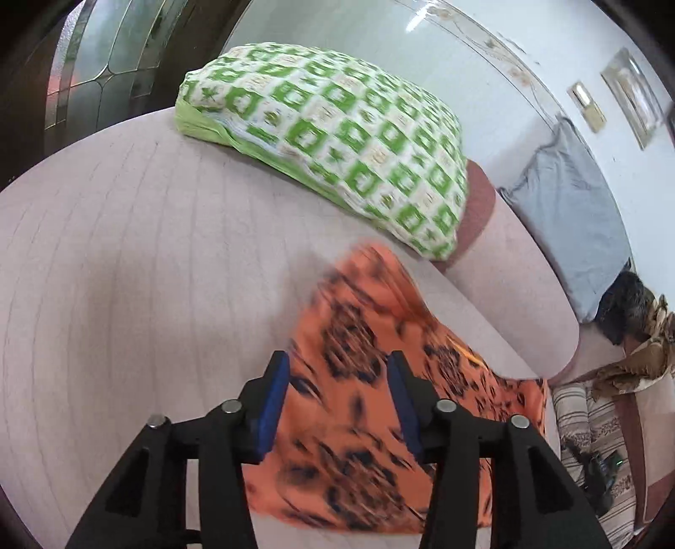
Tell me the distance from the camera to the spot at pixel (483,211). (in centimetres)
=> 49.3
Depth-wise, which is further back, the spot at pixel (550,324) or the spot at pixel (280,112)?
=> spot at pixel (550,324)
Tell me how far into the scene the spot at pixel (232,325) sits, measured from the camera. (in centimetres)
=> 21.2
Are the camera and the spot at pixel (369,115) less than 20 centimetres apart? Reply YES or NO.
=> NO
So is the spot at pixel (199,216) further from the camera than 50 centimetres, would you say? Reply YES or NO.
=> NO
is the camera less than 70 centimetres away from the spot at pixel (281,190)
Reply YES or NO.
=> YES
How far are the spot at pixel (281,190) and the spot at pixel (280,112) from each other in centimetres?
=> 11.9
